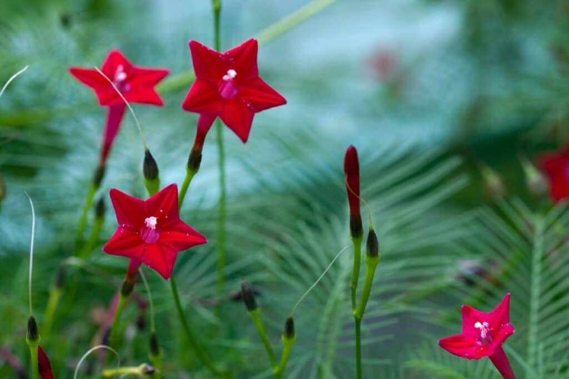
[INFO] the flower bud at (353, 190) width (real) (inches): 0.1
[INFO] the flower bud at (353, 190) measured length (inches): 0.8
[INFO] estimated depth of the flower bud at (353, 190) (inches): 10.4
